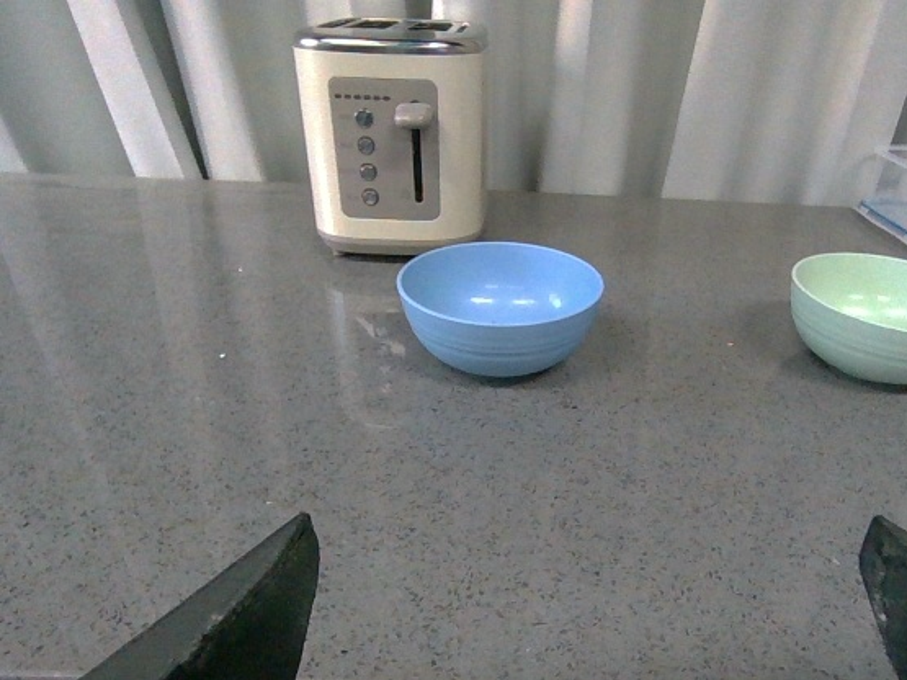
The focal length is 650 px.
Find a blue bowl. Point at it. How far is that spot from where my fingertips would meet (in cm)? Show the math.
Where the fingertips would meet: pixel (579, 539), depth ≈ 10.2 cm
Blue bowl: pixel (499, 309), depth ≈ 48.3 cm
Ahead = object depth - fingertip depth = 48.3 - 10.2 = 38.1 cm
Right of the fingertips ≈ -2.6 cm
Down from the fingertips ≈ -8.9 cm
Total distance = sqrt(ahead^2 + right^2 + down^2) = sqrt(38.1^2 + (-2.6)^2 + (-8.9)^2) = 39.2 cm
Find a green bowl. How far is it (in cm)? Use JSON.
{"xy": [891, 309], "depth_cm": 48.0}
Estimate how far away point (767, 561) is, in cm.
29.9
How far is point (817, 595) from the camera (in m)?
0.28
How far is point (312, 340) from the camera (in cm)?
46.3
